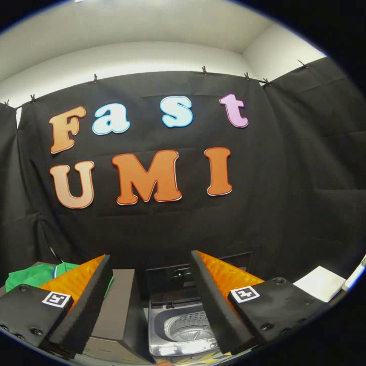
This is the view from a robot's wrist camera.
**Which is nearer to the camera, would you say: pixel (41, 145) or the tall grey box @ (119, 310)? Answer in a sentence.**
In the depth comparison of pixel (41, 145) and the tall grey box @ (119, 310), the closer one is the tall grey box @ (119, 310).

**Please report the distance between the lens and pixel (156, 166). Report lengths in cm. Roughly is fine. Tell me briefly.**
Pixel (156, 166) lies at roughly 94 centimeters from the camera.

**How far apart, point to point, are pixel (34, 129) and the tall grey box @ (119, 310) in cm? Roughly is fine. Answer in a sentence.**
A straight line from pixel (34, 129) to the tall grey box @ (119, 310) would be 137 centimeters long.

